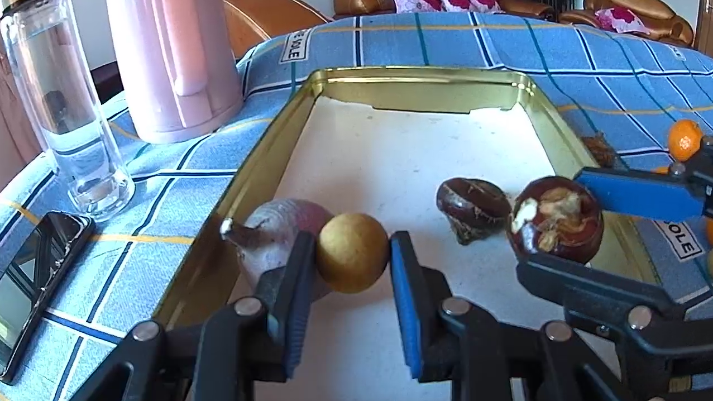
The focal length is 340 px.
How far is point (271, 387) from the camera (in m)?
0.12
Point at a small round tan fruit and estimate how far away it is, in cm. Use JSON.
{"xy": [353, 252], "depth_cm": 10.8}
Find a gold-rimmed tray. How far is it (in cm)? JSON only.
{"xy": [272, 130], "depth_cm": 21.8}
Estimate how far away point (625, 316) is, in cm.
6.2
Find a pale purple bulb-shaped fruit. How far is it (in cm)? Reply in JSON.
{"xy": [280, 227], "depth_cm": 13.6}
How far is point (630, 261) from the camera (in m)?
0.11
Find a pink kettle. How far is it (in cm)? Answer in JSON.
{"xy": [169, 24], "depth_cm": 22.6}
